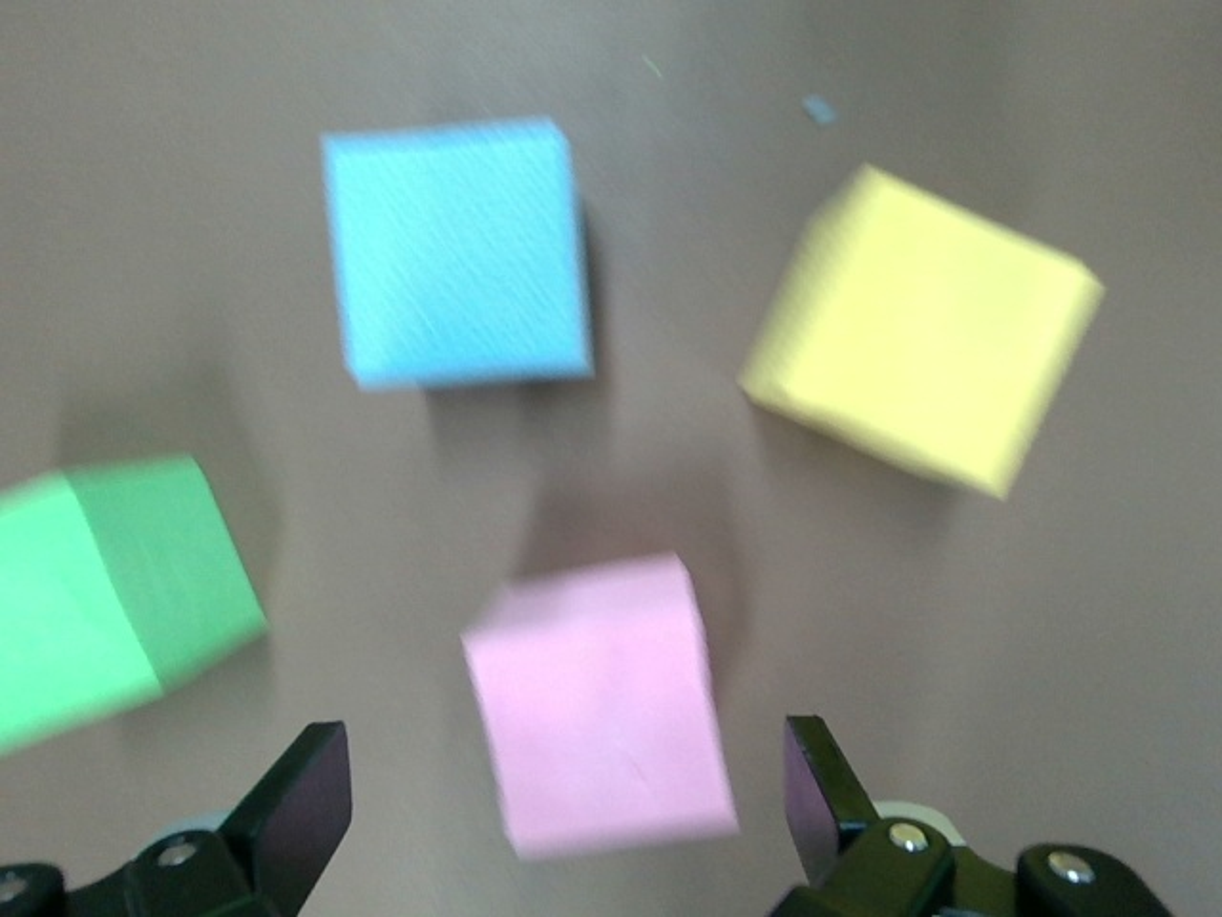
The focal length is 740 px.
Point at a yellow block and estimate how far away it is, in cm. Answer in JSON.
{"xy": [921, 325], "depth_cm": 18.3}
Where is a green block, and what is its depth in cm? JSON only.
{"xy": [115, 598], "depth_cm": 20.2}
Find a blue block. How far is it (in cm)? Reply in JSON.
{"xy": [455, 251], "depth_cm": 18.8}
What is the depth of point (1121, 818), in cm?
26.1
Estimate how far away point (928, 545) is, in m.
0.251
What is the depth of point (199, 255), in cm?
24.6
